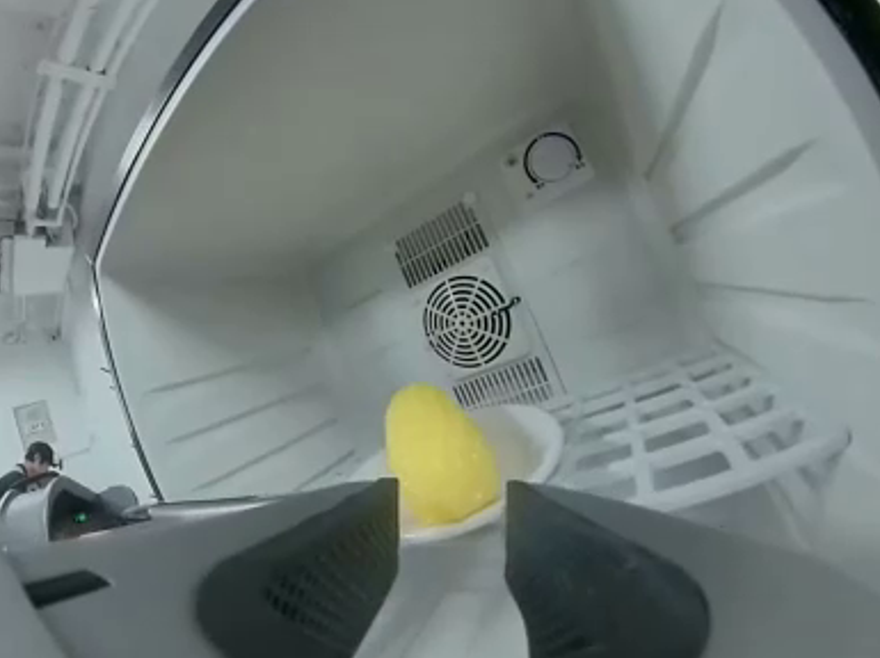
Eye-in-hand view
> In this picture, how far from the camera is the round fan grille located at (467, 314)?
29.0 centimetres
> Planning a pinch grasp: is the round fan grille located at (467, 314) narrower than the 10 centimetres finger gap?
yes
